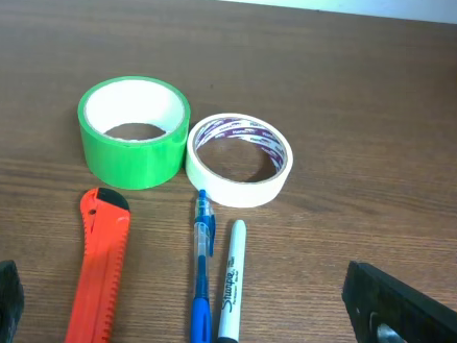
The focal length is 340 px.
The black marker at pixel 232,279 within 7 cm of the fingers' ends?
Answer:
No.
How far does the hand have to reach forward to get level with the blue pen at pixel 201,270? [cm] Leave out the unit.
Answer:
10.5
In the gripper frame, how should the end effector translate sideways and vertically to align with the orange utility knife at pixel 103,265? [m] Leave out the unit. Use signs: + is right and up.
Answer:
-0.054, -0.086
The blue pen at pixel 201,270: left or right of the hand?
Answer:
right
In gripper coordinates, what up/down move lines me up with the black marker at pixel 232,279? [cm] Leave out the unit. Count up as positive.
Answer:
-9.7
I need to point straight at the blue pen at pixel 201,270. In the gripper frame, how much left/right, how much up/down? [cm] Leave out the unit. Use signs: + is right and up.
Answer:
1.0, -9.7
